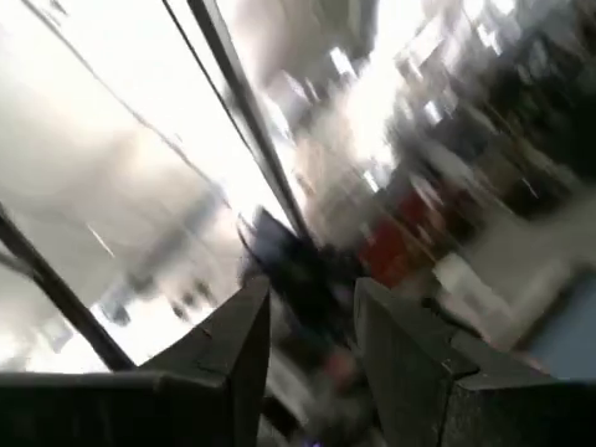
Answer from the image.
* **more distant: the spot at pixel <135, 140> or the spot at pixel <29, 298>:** the spot at pixel <29, 298>
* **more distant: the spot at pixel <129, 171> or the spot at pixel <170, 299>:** the spot at pixel <170, 299>
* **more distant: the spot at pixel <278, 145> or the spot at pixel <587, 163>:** the spot at pixel <587, 163>
